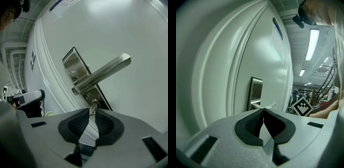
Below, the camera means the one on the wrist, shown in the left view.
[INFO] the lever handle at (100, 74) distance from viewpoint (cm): 7.2
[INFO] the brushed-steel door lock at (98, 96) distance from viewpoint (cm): 14.5
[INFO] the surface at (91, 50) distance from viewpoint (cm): 12.7
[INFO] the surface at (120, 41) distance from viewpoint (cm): 8.4
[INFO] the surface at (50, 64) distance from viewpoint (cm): 21.8
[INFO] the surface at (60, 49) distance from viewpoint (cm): 17.6
